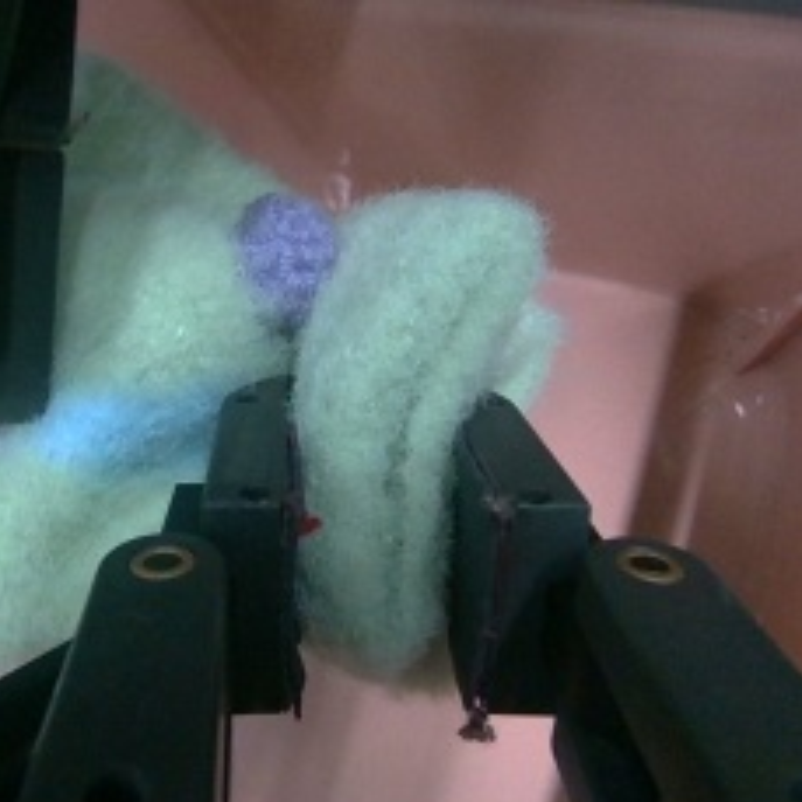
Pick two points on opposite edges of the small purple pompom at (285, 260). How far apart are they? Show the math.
Real span: about 1.2 cm
Endpoints: (243, 260), (334, 260)
Span in the image = 334 - 243 = 91 px
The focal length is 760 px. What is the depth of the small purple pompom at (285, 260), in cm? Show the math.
Depth = focal length * real span / span in the image = 760 * 1.2 / 91 = 10.0 cm
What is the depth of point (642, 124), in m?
0.118
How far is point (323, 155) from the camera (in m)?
0.163
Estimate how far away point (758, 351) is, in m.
0.151
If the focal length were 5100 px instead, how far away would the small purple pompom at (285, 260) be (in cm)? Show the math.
Depth = focal length * real span / span in the image = 5100 * 1.2 / 91 = 67.3 cm
